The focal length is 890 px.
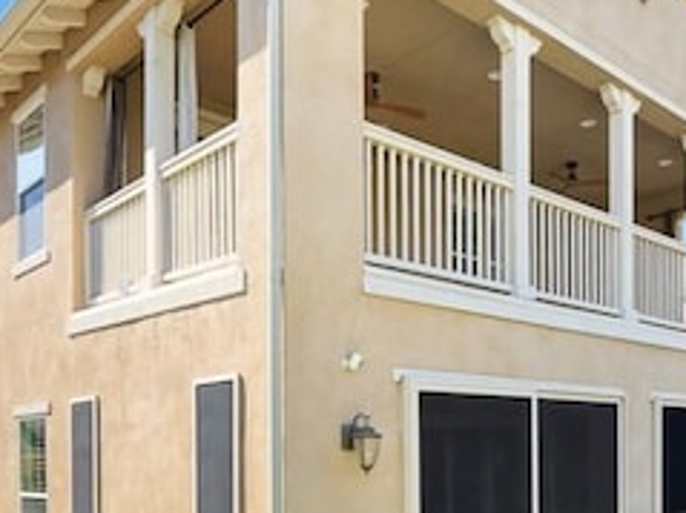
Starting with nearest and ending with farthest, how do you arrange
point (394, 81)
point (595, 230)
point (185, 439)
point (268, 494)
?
point (268, 494) < point (185, 439) < point (595, 230) < point (394, 81)

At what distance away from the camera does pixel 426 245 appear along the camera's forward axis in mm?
8169

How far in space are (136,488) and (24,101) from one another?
574cm

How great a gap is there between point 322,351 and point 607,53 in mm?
5728

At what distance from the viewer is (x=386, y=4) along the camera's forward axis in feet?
31.6

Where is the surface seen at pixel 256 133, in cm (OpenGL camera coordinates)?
(-63, 92, -713)

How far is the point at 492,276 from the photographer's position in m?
8.72

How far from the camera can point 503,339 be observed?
8.34 m

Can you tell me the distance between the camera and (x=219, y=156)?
26.2 ft

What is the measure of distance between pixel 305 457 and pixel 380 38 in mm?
5671

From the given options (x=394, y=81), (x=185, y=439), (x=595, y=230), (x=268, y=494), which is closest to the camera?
(x=268, y=494)

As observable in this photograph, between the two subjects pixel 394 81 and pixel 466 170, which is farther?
pixel 394 81

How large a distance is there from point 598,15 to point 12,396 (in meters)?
8.49

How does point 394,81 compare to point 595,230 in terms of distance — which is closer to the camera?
point 595,230

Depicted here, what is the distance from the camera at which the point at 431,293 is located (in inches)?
303

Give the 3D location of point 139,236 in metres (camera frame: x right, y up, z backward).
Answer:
(-2.01, 0.16, -9.35)

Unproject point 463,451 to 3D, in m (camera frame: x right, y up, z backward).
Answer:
(1.08, -1.73, -7.68)

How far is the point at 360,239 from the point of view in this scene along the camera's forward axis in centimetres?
729

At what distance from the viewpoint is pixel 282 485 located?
647 centimetres

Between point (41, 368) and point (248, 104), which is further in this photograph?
point (41, 368)

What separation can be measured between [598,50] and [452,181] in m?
3.09

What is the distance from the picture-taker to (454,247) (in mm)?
8456

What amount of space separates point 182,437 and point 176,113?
11.0 ft
